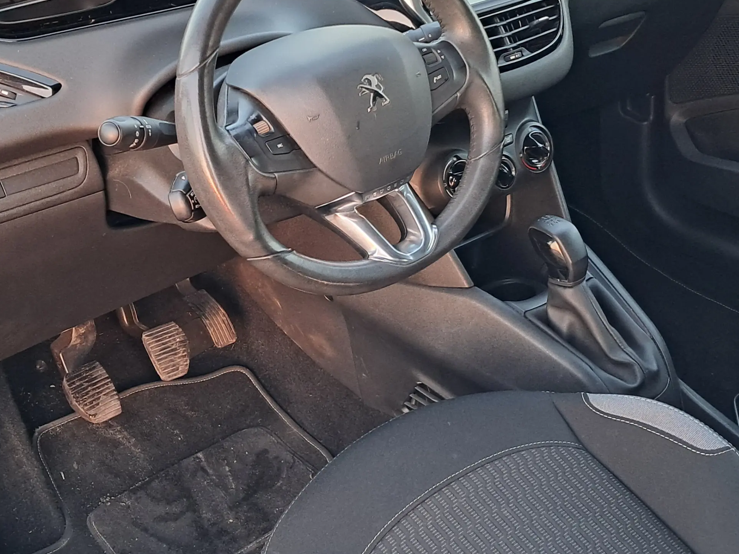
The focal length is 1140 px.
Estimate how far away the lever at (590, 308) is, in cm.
136.1
